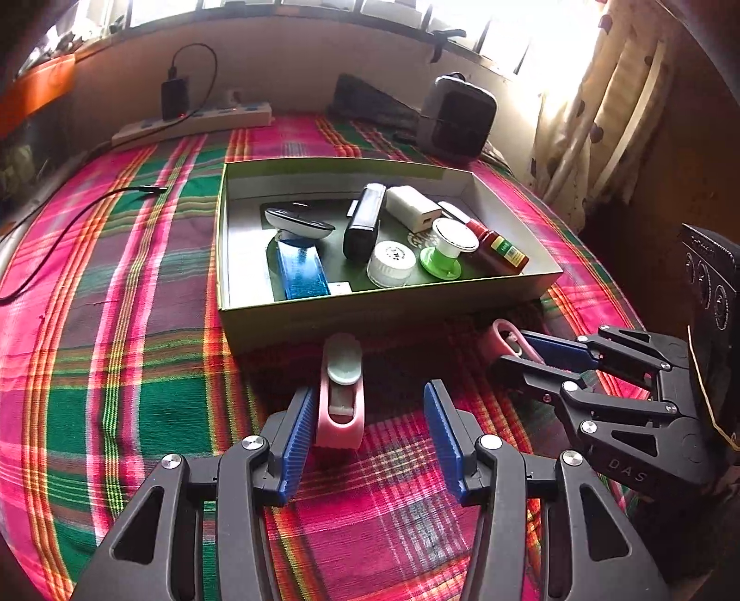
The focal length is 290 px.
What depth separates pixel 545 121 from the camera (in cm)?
43.4

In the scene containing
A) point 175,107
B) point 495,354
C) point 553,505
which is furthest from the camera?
point 175,107

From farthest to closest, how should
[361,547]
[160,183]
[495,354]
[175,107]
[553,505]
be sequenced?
[175,107], [160,183], [495,354], [361,547], [553,505]

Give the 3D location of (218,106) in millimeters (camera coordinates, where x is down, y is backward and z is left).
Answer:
(-320, -306, 232)

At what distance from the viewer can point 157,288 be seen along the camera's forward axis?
138 millimetres

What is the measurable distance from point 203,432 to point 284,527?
0.176ft

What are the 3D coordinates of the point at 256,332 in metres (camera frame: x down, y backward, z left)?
(0.008, -0.118, 0.049)

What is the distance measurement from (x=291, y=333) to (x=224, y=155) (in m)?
0.25

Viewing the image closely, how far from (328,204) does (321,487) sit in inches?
7.93

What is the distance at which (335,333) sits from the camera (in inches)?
5.53

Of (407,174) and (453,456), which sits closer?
(453,456)

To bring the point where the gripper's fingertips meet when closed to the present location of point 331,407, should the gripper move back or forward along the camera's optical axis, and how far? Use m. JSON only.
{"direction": "back", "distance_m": 0.023}

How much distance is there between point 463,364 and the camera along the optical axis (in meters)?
0.16

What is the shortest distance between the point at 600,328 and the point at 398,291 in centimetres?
14.2

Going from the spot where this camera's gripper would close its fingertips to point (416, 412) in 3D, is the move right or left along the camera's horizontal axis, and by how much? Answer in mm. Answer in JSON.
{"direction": "right", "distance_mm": 24}

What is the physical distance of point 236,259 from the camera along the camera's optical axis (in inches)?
6.41

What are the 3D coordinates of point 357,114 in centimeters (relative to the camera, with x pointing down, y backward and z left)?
(-36.8, -43.1, 2.2)

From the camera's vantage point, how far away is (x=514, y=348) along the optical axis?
0.501 feet

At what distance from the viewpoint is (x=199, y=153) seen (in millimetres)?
250

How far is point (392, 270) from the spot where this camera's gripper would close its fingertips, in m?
0.07

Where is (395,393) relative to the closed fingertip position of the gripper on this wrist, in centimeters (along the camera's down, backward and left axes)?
(0.5, -0.8, -1.3)

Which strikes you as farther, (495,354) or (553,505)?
(495,354)

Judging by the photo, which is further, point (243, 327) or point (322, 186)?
point (322, 186)

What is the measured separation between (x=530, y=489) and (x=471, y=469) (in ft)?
0.07

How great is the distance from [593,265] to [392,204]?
0.32m

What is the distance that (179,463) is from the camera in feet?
0.20

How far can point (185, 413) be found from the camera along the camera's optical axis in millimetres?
105
